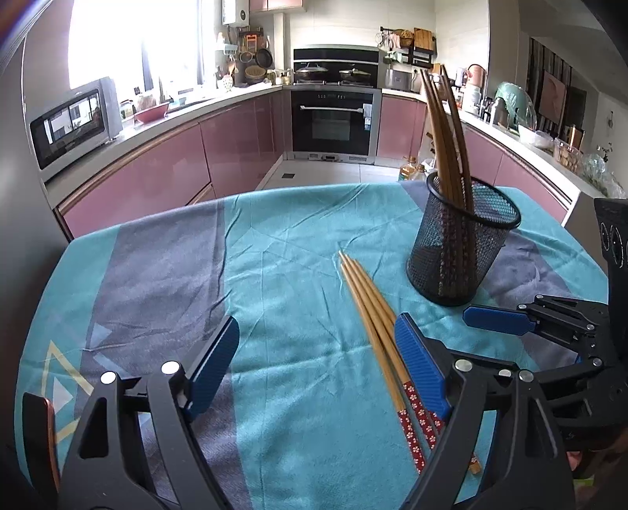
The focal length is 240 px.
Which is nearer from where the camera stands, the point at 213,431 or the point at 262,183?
the point at 213,431

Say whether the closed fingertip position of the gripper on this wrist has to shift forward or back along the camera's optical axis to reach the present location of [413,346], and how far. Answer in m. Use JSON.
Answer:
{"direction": "back", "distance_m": 0.037}

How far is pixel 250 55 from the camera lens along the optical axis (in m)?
1.813

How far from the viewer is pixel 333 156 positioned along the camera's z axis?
2227mm

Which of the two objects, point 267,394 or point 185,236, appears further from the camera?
point 185,236

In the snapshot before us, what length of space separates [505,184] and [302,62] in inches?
90.24

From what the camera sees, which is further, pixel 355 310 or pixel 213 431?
pixel 355 310

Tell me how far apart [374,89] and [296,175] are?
1058 millimetres

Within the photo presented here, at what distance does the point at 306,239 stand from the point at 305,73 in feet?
7.498

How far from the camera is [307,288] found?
21.4cm

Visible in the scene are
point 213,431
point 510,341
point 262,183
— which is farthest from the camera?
point 262,183

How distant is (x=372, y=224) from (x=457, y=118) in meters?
0.158

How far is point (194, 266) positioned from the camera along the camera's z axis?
22.6 cm

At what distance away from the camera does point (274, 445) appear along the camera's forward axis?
0.114m

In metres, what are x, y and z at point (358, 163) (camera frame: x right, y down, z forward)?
(0.419, -0.887, 2.235)

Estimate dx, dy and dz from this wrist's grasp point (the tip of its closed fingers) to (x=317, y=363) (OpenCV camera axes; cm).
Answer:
(0.1, 4.4, 3.1)

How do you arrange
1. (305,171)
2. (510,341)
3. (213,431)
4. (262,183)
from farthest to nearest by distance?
(305,171) > (262,183) > (510,341) > (213,431)

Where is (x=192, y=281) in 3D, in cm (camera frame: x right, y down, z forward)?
(-12.1, 2.7, 21.3)

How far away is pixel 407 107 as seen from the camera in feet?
5.739

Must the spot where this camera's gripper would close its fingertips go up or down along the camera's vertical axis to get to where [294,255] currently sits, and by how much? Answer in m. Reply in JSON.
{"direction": "up", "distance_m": 0.032}

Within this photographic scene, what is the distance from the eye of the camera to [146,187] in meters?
0.622

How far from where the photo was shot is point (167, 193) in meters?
0.734

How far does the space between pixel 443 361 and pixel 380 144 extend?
7.635 feet

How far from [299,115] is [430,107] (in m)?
2.160

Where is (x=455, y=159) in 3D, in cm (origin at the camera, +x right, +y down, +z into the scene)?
(12.5, -8.5, 17.9)

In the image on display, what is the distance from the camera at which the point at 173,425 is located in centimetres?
4.4

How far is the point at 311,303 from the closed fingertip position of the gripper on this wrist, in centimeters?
7.1
